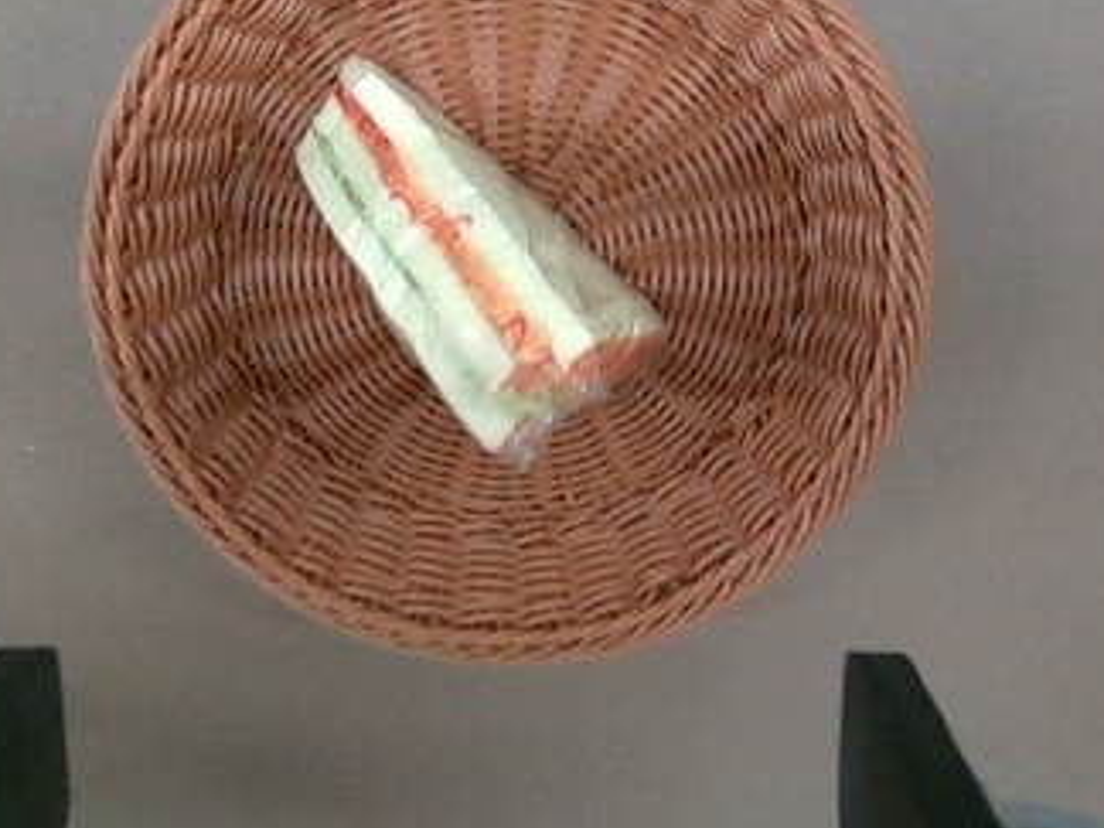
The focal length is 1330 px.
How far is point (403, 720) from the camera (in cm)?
55.7
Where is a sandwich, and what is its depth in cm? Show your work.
Location: (471, 257)
Opposite edges: (391, 321), (519, 184)
Apparent size = √((519 - 391)² + (321 - 184)²) = 187 px
Actual size ≈ 5.9 cm
Depth = focal length × actual size / apparent size = 1330 × 5.9 / 187 = 42.0 cm
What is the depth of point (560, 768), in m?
0.563
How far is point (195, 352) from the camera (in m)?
0.489
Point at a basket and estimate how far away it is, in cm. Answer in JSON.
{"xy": [788, 437], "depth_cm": 49.2}
